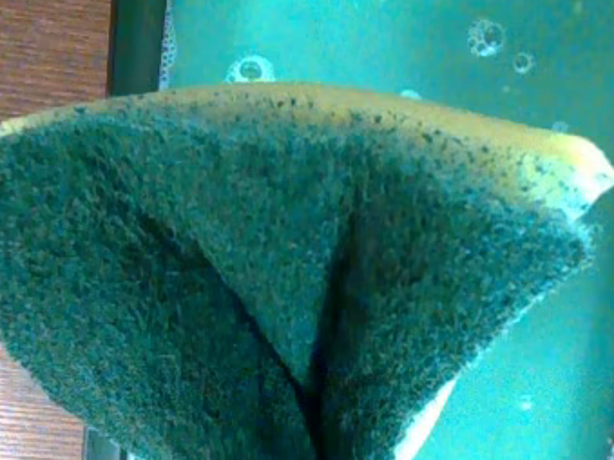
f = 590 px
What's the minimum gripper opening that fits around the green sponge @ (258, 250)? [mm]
49 mm
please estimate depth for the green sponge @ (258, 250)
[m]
0.067 m
